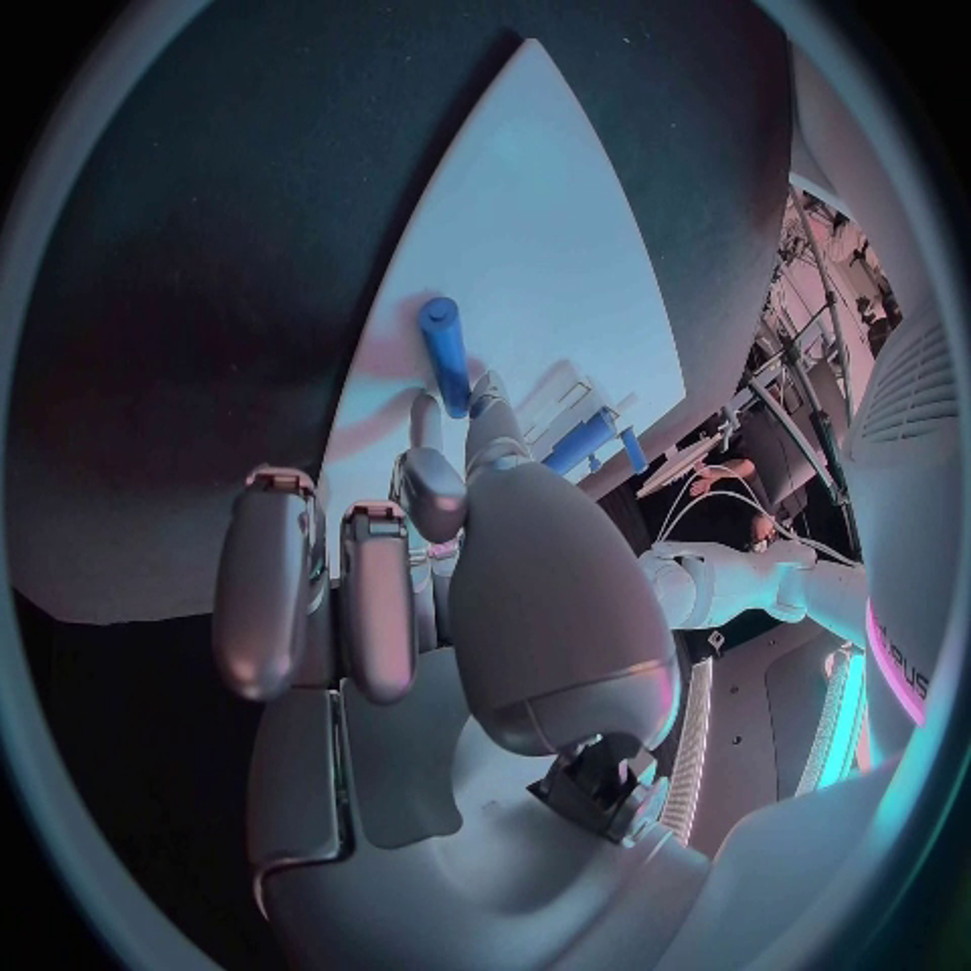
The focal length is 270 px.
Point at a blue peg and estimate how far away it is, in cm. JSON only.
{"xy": [444, 346], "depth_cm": 9.6}
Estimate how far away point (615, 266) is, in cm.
10.4
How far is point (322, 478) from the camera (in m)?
0.14
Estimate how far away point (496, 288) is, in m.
0.10
